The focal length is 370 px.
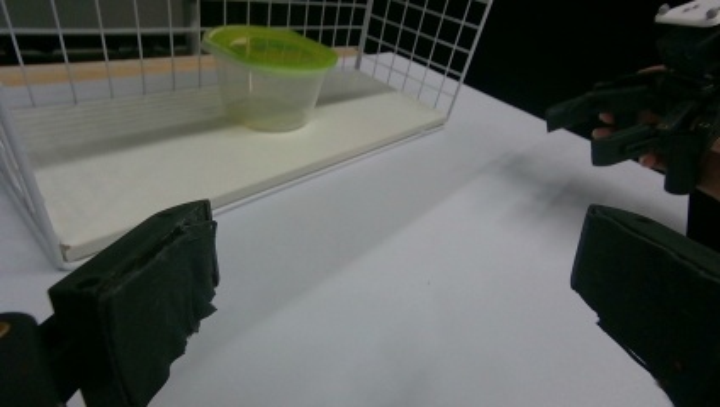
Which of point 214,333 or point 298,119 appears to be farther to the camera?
point 298,119

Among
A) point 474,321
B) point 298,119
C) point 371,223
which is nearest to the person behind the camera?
point 474,321

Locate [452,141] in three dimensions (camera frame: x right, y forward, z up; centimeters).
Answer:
(10.7, 42.6, 7.2)

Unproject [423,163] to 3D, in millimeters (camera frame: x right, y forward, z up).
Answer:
(63, 367, 40)

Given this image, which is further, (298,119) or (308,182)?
(298,119)

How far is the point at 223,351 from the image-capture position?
0.561 feet

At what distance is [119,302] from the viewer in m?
0.055

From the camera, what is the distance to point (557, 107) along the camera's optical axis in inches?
13.96

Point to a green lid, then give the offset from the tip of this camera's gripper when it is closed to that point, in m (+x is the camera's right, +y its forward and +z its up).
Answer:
(270, 48), offset (-0.091, 0.223, 0.150)

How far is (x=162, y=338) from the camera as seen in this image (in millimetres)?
66

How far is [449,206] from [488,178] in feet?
0.270

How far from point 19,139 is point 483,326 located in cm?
23.9

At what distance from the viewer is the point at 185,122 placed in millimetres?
297

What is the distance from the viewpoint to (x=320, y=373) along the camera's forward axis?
0.567ft

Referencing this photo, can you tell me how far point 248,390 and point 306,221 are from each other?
121 millimetres

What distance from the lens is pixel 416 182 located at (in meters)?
0.334

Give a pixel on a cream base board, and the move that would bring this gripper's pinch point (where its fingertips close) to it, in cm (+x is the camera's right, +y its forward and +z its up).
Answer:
(213, 153), offset (-11.8, 15.9, 4.5)

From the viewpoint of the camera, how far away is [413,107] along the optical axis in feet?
1.449

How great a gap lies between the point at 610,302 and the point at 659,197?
45.9 centimetres
